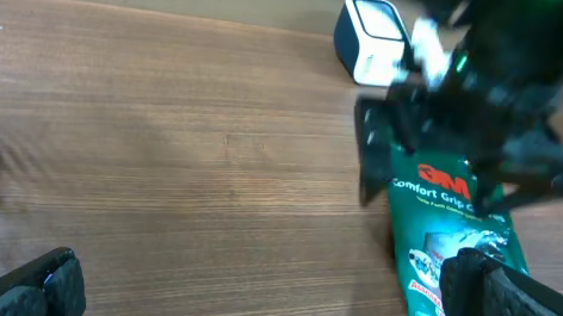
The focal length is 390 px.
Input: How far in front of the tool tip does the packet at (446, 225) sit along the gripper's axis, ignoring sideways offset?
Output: 0.162 meters ahead.
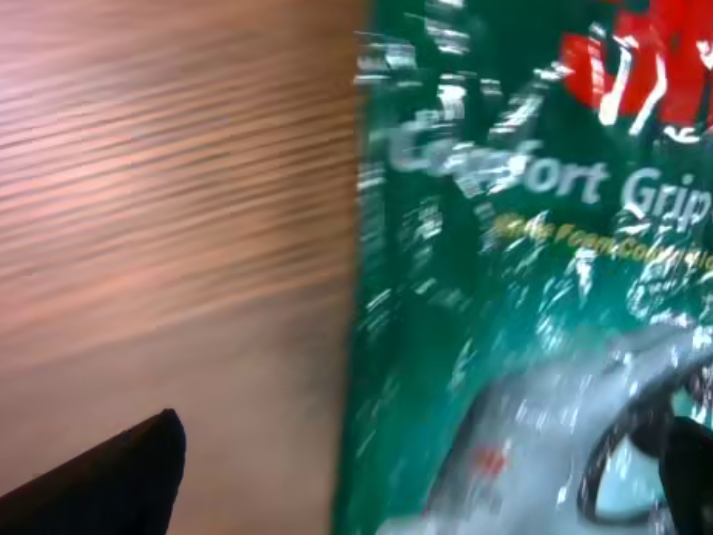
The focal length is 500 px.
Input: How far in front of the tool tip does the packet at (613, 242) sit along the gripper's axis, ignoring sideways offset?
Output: 0.046 meters ahead.
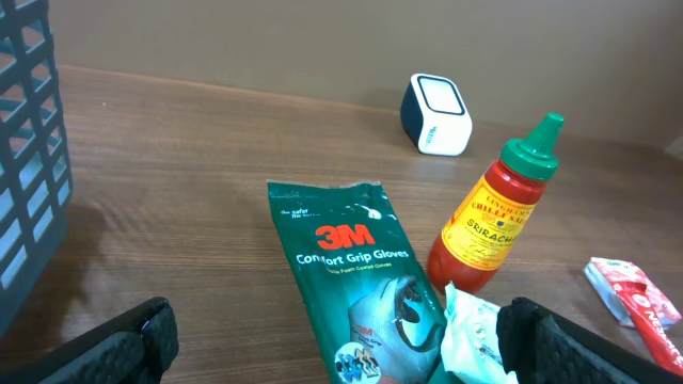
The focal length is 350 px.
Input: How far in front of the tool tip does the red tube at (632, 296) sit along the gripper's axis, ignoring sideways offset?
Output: 0.199 meters ahead.
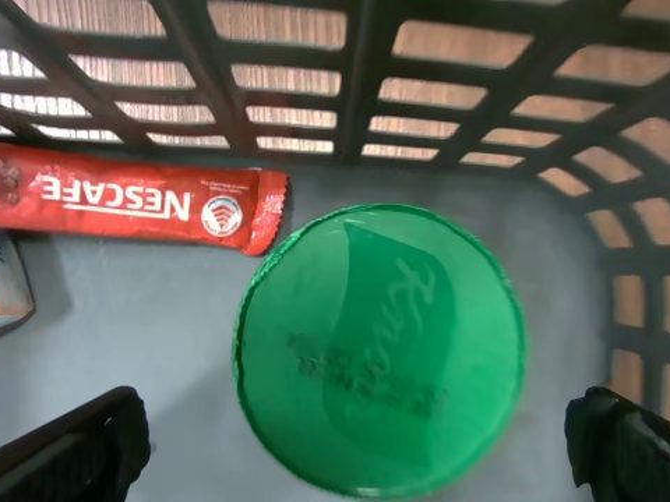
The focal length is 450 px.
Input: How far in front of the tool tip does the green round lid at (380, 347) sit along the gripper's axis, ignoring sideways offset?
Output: 0.009 meters ahead.
